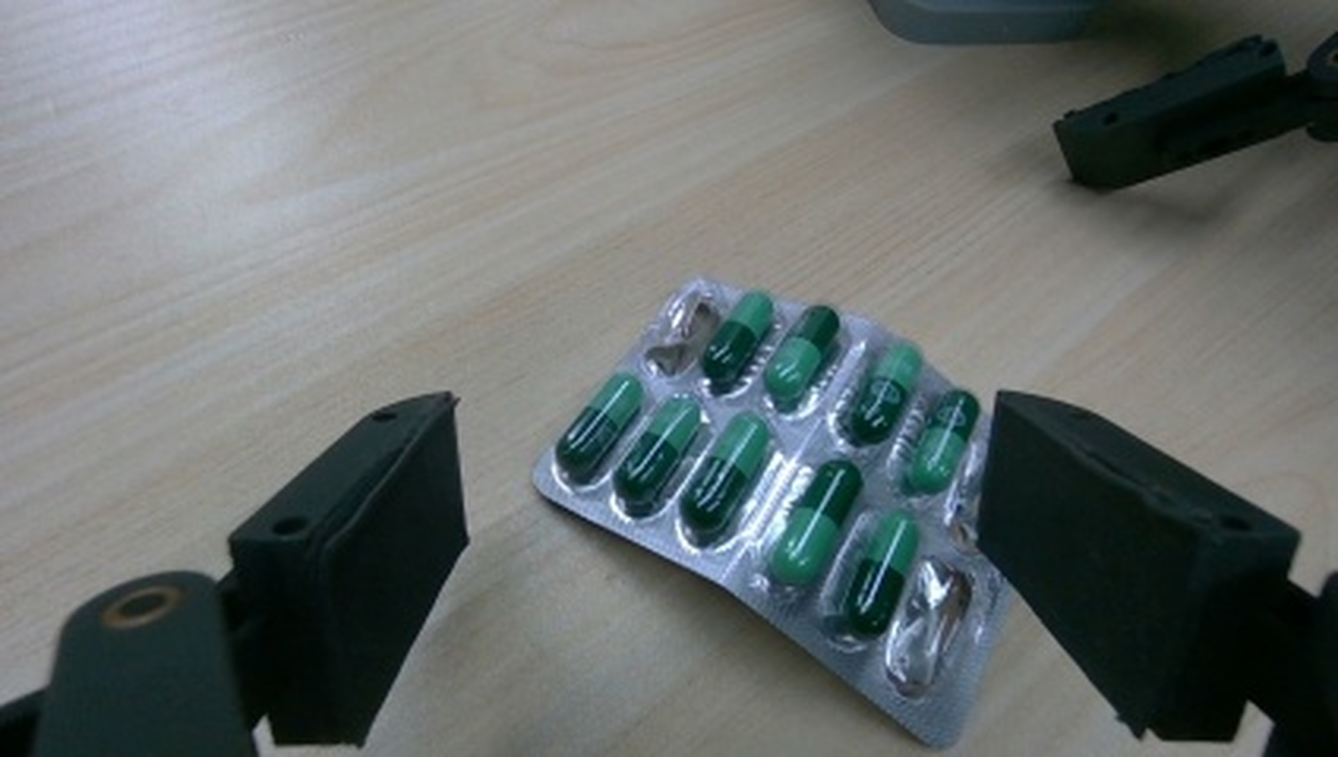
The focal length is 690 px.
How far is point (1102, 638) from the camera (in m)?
0.070
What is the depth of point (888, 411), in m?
0.115
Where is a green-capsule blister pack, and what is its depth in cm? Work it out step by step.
Location: (774, 446)
Edge pixels: (629, 355), (1005, 598)
Span in pixels = √((1005 - 629)² + (598 - 355)²) = 448 px
Actual span ≈ 7.9 cm
Distance = focal length × actual span / span in pixels = 690 × 7.9 / 448 = 12.2 cm
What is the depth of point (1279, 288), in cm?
16.4
